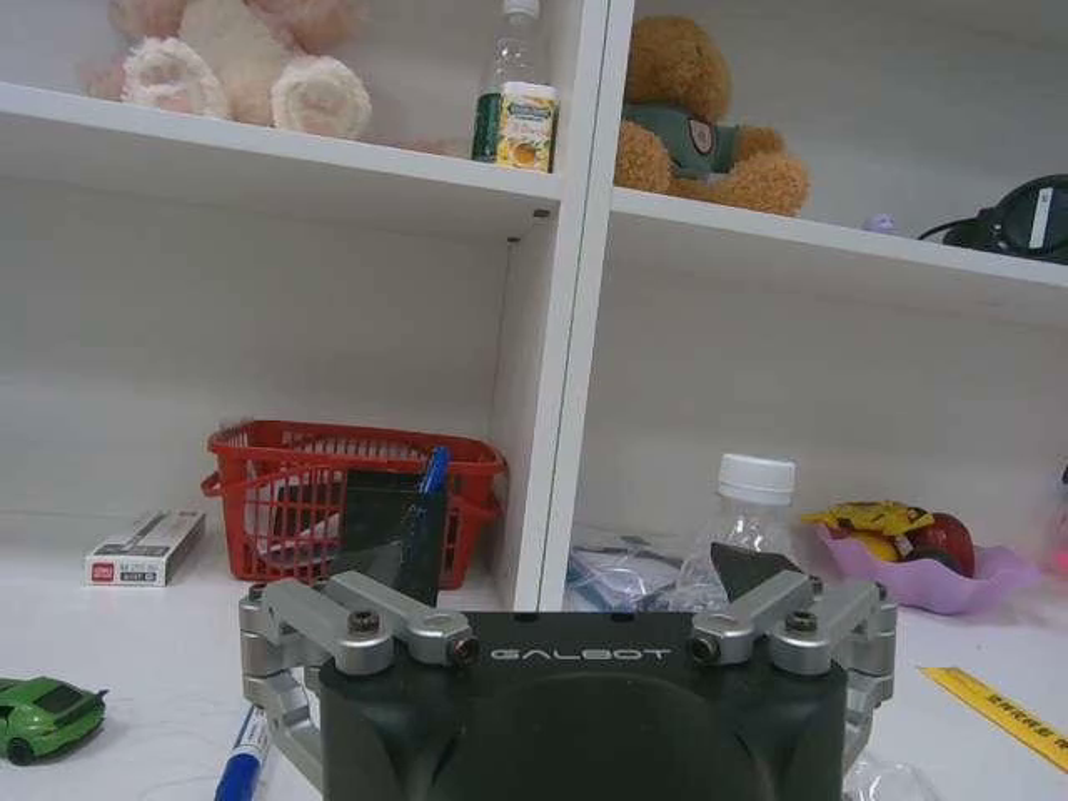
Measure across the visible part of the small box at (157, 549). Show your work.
Actual span ≈ 7.7 cm
Opposite edges: (94, 549), (192, 549)
Apparent span = 192 - 94 = 98 px
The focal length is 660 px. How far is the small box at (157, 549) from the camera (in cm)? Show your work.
Depth = focal length · actual span / apparent span = 660 · 7.7 / 98 = 51.9 cm
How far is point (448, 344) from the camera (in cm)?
70.3
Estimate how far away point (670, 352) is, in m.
0.75
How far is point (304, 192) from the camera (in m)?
0.54
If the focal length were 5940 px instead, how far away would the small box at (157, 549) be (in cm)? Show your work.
Depth = focal length · actual span / apparent span = 5940 · 7.7 / 98 = 466.7 cm
